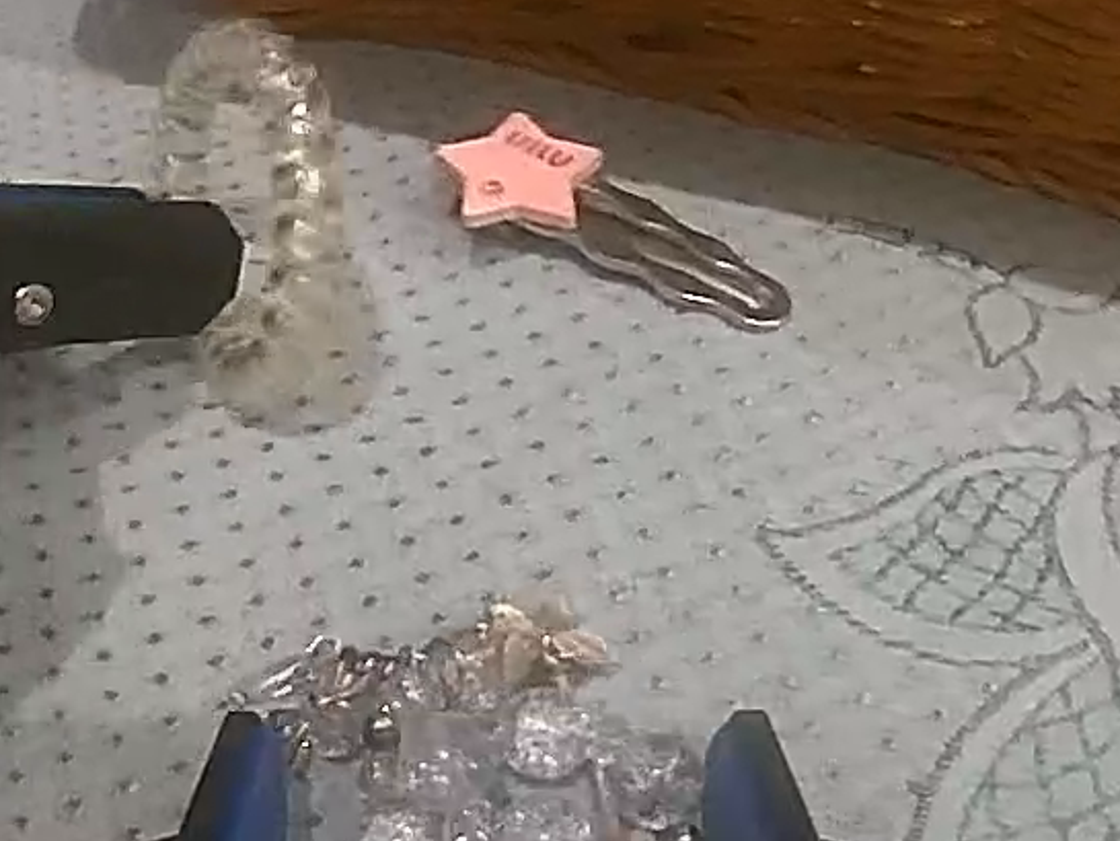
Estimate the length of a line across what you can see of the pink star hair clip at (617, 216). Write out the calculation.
Real size: about 5.2 cm
Endpoints: (439, 148), (771, 276)
Apparent size = sqrt((771 - 439)^2 + (276 - 148)^2) = 356 px
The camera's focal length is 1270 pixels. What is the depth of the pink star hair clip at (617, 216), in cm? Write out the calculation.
Depth = focal length * real size / apparent size = 1270 * 5.2 / 356 = 18.6 cm
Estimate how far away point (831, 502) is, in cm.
14.8
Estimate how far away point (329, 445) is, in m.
0.162
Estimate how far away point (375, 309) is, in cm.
17.9
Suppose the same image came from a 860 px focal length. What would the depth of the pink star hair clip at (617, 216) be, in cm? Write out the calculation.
Depth = focal length * real size / apparent size = 860 * 5.2 / 356 = 12.6 cm
